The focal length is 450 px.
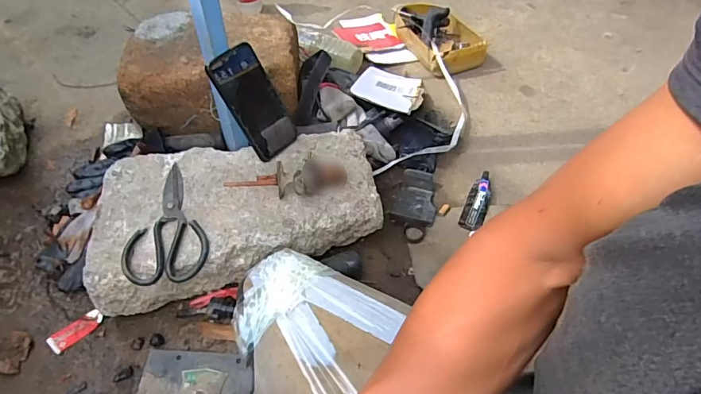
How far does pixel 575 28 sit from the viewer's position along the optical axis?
1.189 m

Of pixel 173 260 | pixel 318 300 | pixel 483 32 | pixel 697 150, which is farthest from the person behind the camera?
pixel 483 32

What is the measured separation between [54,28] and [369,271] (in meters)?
1.042

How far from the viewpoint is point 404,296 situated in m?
0.675

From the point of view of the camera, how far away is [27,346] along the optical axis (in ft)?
2.022

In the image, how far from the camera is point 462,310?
1.081 feet

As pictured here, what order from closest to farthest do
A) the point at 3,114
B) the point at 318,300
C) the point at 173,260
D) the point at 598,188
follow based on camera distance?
the point at 598,188 < the point at 318,300 < the point at 173,260 < the point at 3,114

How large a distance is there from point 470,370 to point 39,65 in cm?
115.3

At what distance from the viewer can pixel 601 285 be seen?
22.9cm

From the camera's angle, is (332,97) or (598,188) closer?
(598,188)

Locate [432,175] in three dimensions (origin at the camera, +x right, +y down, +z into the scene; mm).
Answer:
(155, -41, 845)

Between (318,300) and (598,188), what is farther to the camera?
(318,300)

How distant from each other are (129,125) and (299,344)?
608 millimetres

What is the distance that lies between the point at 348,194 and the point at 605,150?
0.441 meters

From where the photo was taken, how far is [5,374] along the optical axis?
592mm

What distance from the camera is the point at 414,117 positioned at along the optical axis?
3.059 ft

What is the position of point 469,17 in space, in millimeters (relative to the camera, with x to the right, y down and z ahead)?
(329, -496, 1243)

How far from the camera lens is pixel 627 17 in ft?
3.970

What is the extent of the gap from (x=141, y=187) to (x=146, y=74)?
8.45 inches

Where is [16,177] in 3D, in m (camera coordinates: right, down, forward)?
(-0.603, -0.035, 0.809)

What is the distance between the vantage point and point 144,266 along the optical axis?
0.594 meters

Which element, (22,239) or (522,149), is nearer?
(22,239)

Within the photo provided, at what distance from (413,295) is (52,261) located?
56.7cm
